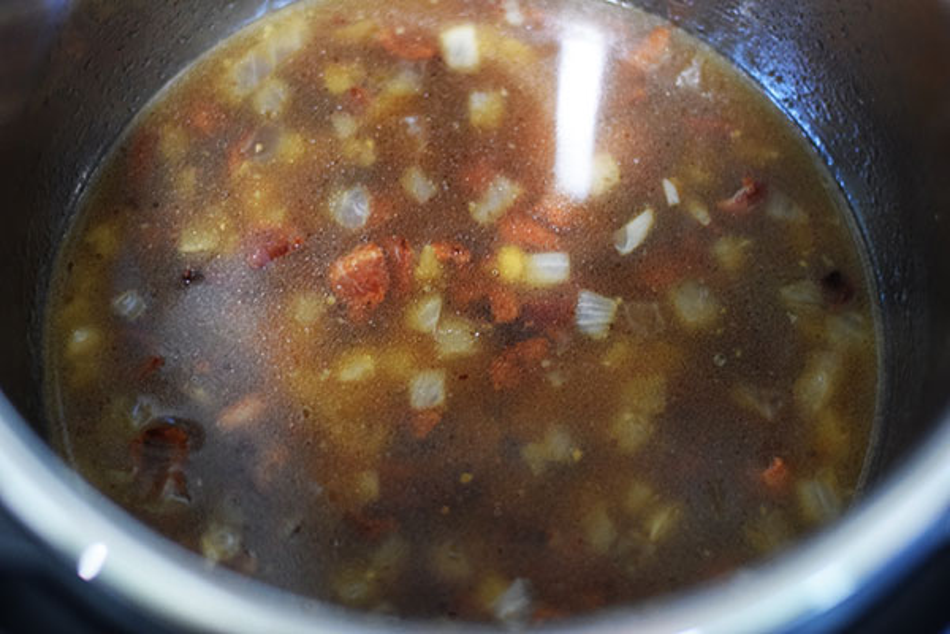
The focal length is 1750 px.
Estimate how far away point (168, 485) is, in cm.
38.8
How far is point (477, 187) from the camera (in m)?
0.427
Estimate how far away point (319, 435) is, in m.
0.393
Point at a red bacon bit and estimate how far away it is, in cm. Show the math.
Position in the image: (163, 457)
Endpoints: (151, 498), (176, 417)
Apparent span = √((176 - 151)² + (498 - 417)²) = 85 px
Actual span ≈ 1.9 cm
Distance = focal length · actual span / apparent span = 1750 · 1.9 / 85 = 39.1 cm
